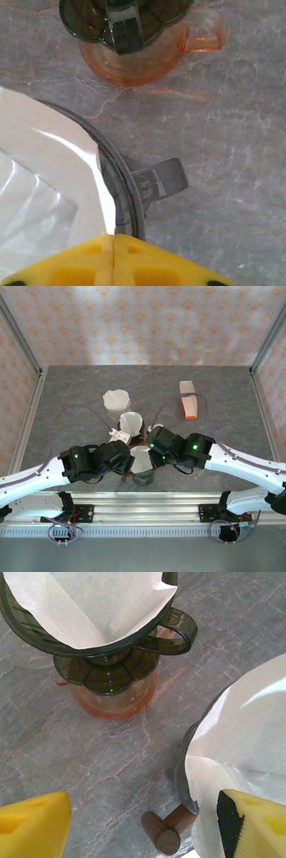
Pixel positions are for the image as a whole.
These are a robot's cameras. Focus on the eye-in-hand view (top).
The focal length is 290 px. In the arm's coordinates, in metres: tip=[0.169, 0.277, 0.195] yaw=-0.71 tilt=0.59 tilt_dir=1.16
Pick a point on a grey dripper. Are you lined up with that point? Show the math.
Grey dripper: at (126, 186)
Going straight down, the gripper lands at: (154, 198)
Gap right in the picture ≈ 0.001 m
Gap up in the picture ≈ 0.019 m
Picture right, in the arm's axes = (cos(yaw), sin(yaw)) = (cos(-0.71), sin(-0.71)) = (0.758, -0.652)
Picture up, in the arm's axes = (-sin(yaw), cos(yaw)) = (0.652, 0.758)
Move = gap right · picture right + gap up · picture up = 0.001 · (0.758, -0.652) + 0.019 · (0.652, 0.758) = (0.013, 0.014) m
Goal = tip + move = (0.169, 0.277) + (0.013, 0.014) = (0.182, 0.291) m
Distance to move = √(0.013² + 0.014²) = 0.019 m
Lined up (within 0.02 m)? 0.019 < 0.02, so yes
